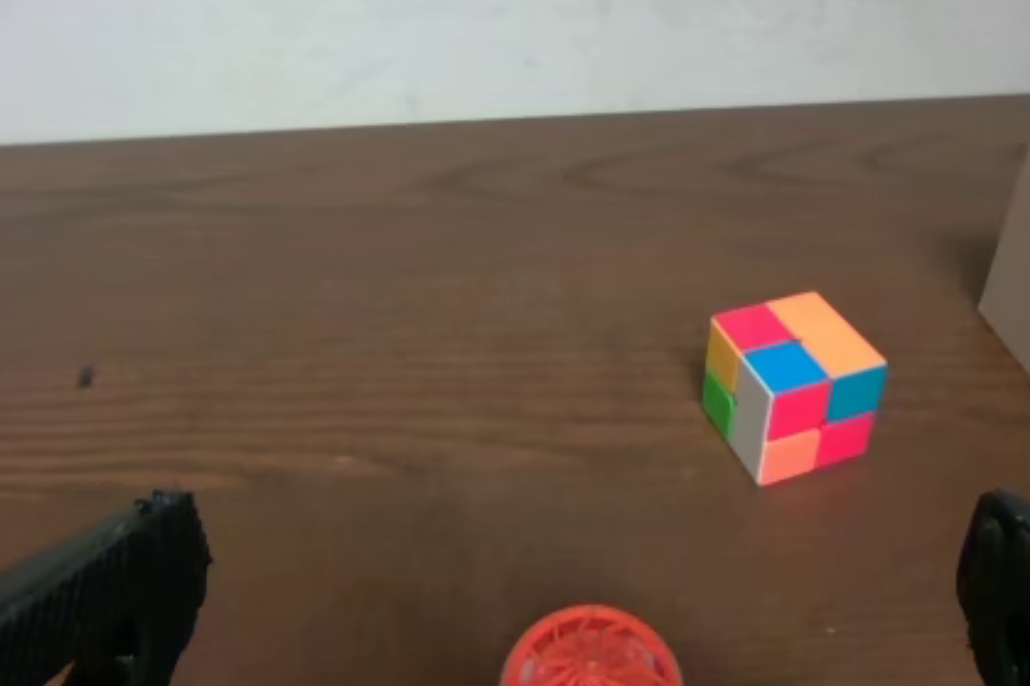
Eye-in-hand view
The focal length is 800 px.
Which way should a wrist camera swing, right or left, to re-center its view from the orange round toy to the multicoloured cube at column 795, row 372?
right
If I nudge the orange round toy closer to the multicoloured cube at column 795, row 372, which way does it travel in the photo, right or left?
right
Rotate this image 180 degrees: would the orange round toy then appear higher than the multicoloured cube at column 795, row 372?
yes
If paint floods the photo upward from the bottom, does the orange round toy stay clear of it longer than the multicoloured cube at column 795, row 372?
no
